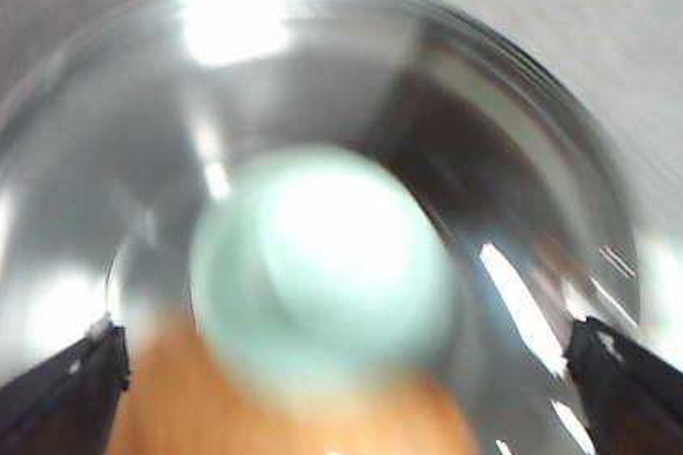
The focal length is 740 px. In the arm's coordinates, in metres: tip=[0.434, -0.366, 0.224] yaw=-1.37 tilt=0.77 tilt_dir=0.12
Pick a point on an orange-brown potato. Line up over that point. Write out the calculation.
Orange-brown potato: at (295, 452)
Going straight down, the gripper lands at: (348, 363)
Error right in the image ≈ -0.009 m
Error up in the image ≈ -0.014 m
Image right, in the arm's axes = (cos(yaw), sin(yaw)) = (cos(-1.37), sin(-1.37)) = (0.199, -0.980)
Image up, in the arm's axes = (-sin(yaw), cos(yaw)) = (0.980, 0.199)
Move = error right × image right + error up × image up = -0.009 × (0.199, -0.980) + (-0.014) × (0.980, 0.199) = (-0.016, 0.006) m
Target = tip + move = (0.434, -0.366) + (-0.016, 0.006) = (0.418, -0.360) m
Length of the move = √((-0.016)² + 0.006²) = 0.017 m
Lined up before the move (within 0.02 m)? 0.017 < 0.02, so yes
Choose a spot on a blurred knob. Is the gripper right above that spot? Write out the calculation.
Blurred knob: at (323, 270)
Going straight down, the gripper lands at: (348, 363)
Error right in the image ≈ -0.005 m
Error up in the image ≈ 0.014 m
Image right, in the arm's axes = (cos(yaw), sin(yaw)) = (cos(-1.37), sin(-1.37)) = (0.199, -0.980)
Image up, in the arm's axes = (-sin(yaw), cos(yaw)) = (0.980, 0.199)
Move = error right × image right + error up × image up = -0.005 × (0.199, -0.980) + 0.014 × (0.980, 0.199) = (0.013, 0.008) m
Target = tip + move = (0.434, -0.366) + (0.013, 0.008) = (0.447, -0.358) m
Length of the move = √(0.013² + 0.008²) = 0.015 m
Lined up (within 0.02 m)? 0.015 < 0.02, so yes
